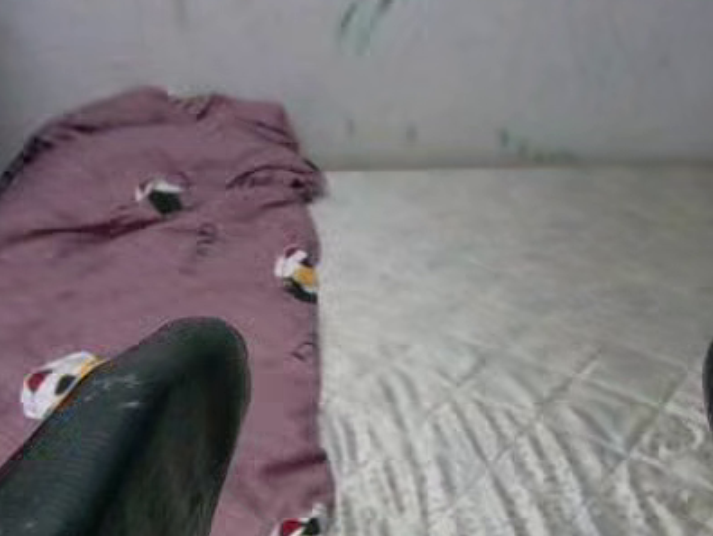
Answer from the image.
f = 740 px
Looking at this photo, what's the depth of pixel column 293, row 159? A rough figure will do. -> 122 centimetres.
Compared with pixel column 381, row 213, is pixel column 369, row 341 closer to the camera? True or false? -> True.
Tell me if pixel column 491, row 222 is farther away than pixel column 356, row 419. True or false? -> True.
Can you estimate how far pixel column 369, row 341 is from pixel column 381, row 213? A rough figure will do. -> 39 centimetres.
